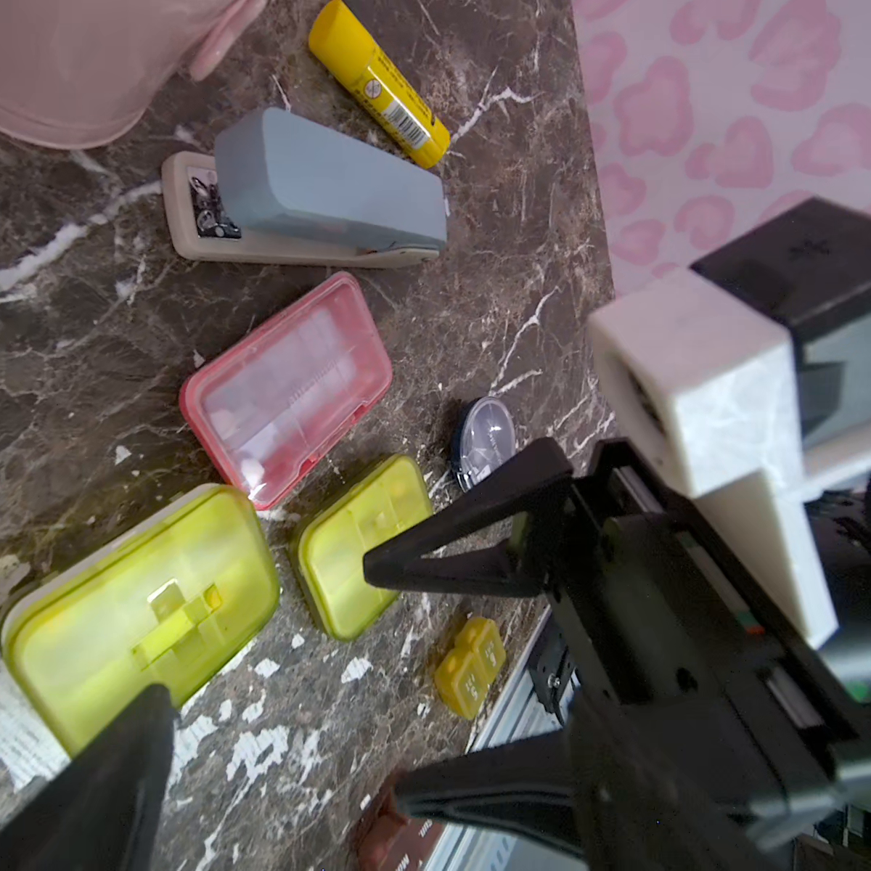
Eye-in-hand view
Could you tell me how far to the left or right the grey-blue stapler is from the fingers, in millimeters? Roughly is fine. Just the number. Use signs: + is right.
-16
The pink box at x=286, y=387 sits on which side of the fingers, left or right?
left
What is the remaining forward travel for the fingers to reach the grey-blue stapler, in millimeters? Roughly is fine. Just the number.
148
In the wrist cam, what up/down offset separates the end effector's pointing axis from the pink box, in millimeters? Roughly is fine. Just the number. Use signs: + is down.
-2
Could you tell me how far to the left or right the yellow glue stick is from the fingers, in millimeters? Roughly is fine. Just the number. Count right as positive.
6
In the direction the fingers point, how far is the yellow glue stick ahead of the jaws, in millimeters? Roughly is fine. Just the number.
256
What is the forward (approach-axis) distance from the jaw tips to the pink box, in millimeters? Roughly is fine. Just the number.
153
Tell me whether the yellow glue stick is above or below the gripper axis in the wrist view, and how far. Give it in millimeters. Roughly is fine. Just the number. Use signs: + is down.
-128
